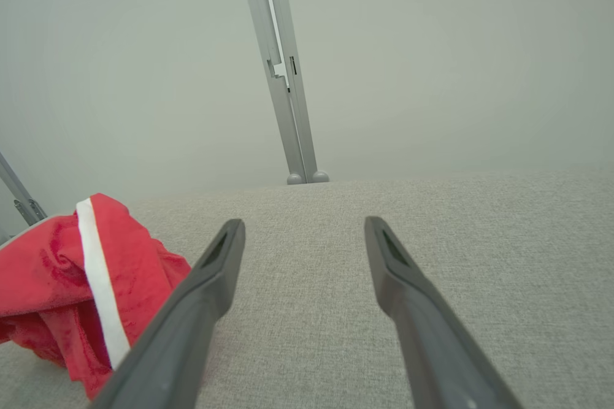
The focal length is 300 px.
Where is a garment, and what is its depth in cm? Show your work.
Position in the image: (65, 295)
Opposite edges: (18, 344), (123, 205)
Apparent span = √((123 - 18)² + (344 - 205)²) = 174 px
Actual span ≈ 11.2 cm
Distance from the camera = focal length × actual span / apparent span = 300 × 11.2 / 174 = 19.3 cm
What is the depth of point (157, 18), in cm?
63.2
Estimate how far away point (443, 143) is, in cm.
63.0
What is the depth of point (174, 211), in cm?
42.0
